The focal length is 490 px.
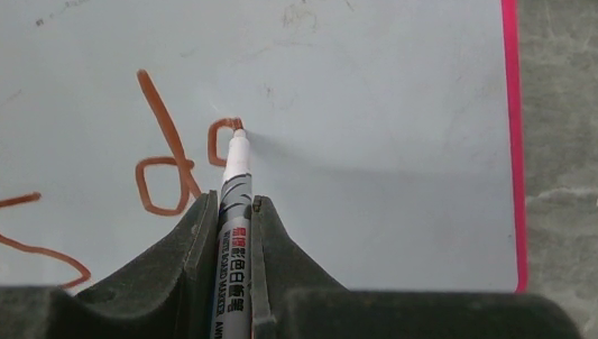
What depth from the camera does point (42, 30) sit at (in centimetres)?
14.3

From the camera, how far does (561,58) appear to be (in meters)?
0.38

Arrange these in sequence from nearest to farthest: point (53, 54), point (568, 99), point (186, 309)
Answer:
point (186, 309) → point (53, 54) → point (568, 99)

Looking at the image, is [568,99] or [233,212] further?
[568,99]

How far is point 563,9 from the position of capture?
388 millimetres

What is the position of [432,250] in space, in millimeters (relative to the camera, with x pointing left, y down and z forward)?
(-68, 42, 262)

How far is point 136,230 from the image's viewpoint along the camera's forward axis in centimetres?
19.8

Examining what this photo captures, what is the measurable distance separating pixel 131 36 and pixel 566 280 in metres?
0.32

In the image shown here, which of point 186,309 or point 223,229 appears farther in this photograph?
point 223,229

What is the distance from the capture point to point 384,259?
10.07 inches

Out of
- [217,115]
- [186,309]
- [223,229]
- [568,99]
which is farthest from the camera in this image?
[568,99]

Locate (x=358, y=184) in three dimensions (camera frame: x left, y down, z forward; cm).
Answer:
(-2.6, 0.6, 22.0)

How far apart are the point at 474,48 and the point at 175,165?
12.8 cm

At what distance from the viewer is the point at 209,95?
17.3 centimetres

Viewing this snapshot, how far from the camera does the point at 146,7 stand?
149 millimetres

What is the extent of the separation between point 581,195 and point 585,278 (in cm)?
5.6

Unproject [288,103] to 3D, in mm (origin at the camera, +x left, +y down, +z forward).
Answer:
(4, -25, 186)

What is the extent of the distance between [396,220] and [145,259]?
6.62 inches

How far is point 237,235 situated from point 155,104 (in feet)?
0.24

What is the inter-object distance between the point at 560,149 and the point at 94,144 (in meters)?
0.32

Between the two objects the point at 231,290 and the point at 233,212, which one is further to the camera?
the point at 233,212

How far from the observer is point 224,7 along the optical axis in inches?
6.18

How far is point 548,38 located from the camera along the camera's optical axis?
38.3 centimetres
